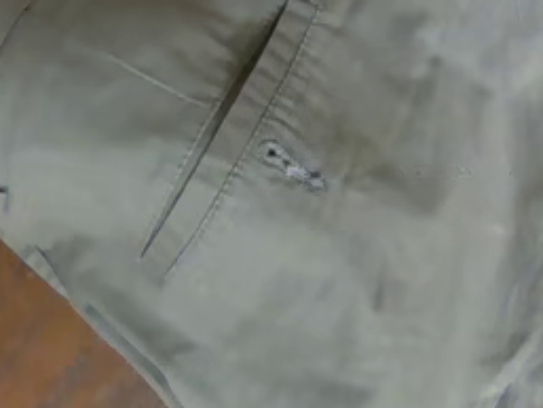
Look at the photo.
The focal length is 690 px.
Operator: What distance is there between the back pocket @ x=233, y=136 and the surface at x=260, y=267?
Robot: 4.2cm
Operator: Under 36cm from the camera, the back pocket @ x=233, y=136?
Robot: yep
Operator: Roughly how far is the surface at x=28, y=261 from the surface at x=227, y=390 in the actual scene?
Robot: 9.4cm
